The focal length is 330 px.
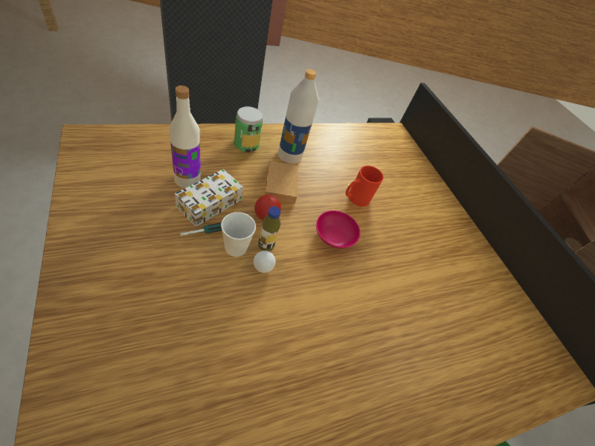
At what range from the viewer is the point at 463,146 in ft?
3.873

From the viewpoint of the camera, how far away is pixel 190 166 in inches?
36.66

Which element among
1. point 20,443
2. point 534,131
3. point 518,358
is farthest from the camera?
point 534,131

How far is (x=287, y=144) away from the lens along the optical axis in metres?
1.103

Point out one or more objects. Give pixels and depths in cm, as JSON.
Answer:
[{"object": "box", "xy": [282, 181], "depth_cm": 104.9}, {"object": "bowl", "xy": [338, 229], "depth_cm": 101.6}, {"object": "cup", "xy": [237, 230], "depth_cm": 89.5}, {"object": "jar", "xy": [248, 128], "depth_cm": 106.5}]

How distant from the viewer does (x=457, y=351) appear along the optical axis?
2.808 ft

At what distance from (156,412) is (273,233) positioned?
1.479 ft

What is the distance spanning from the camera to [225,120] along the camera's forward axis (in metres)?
2.072

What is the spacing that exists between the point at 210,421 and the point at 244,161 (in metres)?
0.754

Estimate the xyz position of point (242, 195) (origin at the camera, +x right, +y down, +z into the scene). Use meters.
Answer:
(-0.168, -0.083, 1.022)

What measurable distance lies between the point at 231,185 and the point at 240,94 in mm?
1204

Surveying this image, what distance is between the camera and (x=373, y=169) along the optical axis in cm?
107.1

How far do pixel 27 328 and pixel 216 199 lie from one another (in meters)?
1.234

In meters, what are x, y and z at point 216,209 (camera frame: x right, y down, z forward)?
(-0.228, -0.039, 0.933)

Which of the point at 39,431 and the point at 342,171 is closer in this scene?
the point at 39,431

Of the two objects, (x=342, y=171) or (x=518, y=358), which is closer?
(x=518, y=358)

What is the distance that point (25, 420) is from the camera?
593 mm

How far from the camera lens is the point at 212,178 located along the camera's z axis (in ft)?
3.143
